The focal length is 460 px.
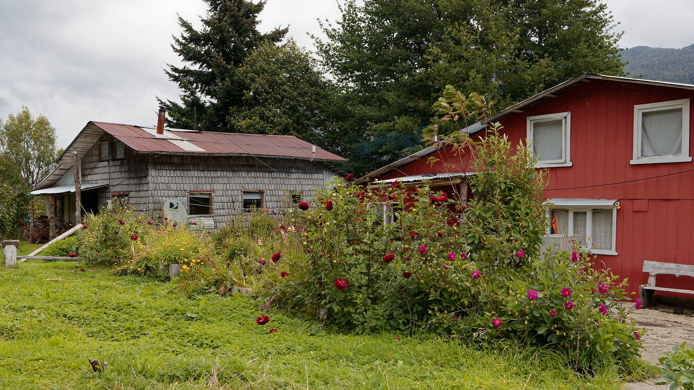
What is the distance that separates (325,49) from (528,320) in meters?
27.0

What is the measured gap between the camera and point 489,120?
33.7 feet

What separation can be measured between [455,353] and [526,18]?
969 inches

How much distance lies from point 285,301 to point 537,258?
3340 millimetres

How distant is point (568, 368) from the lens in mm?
4108

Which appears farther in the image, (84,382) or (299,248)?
(299,248)

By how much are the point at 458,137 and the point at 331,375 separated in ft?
11.1

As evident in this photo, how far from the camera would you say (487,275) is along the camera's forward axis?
16.2 ft

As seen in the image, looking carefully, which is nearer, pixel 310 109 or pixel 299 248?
pixel 299 248

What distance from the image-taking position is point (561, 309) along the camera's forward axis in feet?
14.1

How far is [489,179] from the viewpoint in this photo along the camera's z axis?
5300 mm

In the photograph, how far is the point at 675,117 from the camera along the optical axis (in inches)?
347

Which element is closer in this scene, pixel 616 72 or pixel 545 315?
pixel 545 315

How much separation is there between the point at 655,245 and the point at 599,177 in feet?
5.51

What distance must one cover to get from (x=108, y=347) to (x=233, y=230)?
9.40 metres

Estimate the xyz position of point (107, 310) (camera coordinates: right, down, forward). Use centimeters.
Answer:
(-320, 155, 612)

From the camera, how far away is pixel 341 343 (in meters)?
4.65

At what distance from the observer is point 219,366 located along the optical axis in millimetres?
3832

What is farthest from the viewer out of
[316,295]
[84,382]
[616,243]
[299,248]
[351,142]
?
[351,142]

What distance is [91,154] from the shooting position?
59.1ft

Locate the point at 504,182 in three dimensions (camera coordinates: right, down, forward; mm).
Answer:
(1789, -145, 5203)

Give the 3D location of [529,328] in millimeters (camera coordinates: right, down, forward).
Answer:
(1730, 1266, 4343)

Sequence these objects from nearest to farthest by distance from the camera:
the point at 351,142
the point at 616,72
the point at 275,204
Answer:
the point at 275,204
the point at 616,72
the point at 351,142
